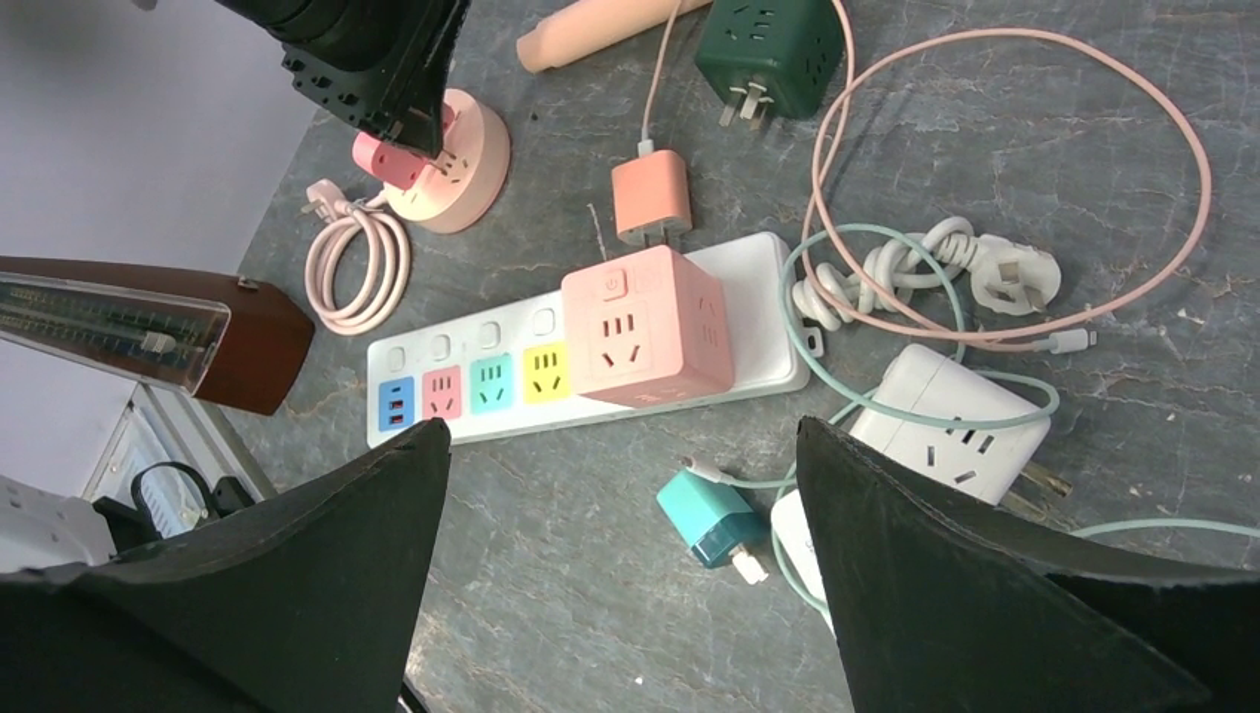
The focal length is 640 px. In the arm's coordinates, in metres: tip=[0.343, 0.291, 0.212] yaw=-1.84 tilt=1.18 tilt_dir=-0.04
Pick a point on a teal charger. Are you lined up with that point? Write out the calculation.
Teal charger: at (719, 526)
Where the gripper would land if lowered vertically: (818, 475)
Gap right in the image ≈ -0.038 m
Gap up in the image ≈ -0.024 m
Image right, in the arm's axes = (cos(yaw), sin(yaw)) = (cos(-1.84), sin(-1.84)) = (-0.266, -0.964)
Image up, in the arm's axes = (-sin(yaw), cos(yaw)) = (0.964, -0.266)
Move = gap right × image right + gap up × image up = -0.038 × (-0.266, -0.964) + (-0.024) × (0.964, -0.266) = (-0.013, 0.043) m
Target = tip + move = (0.343, 0.291) + (-0.013, 0.043) = (0.330, 0.334) m
Length of the move = √((-0.013)² + 0.043²) = 0.045 m
Lined up (within 0.02 m)? 0.045 ≥ 0.02, so no
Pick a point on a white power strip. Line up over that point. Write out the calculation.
White power strip: at (501, 349)
Where the gripper would land if lowered vertically: (818, 475)
Gap right in the image ≈ -0.181 m
Gap up in the image ≈ 0.080 m
Image right, in the arm's axes = (cos(yaw), sin(yaw)) = (cos(-1.84), sin(-1.84)) = (-0.266, -0.964)
Image up, in the arm's axes = (-sin(yaw), cos(yaw)) = (0.964, -0.266)
Move = gap right × image right + gap up × image up = -0.181 × (-0.266, -0.964) + 0.080 × (0.964, -0.266) = (0.125, 0.153) m
Target = tip + move = (0.343, 0.291) + (0.125, 0.153) = (0.468, 0.444) m
Length of the move = √(0.125² + 0.153²) = 0.198 m
Lined up already (within 0.02 m)? 0.198 ≥ 0.02, so no
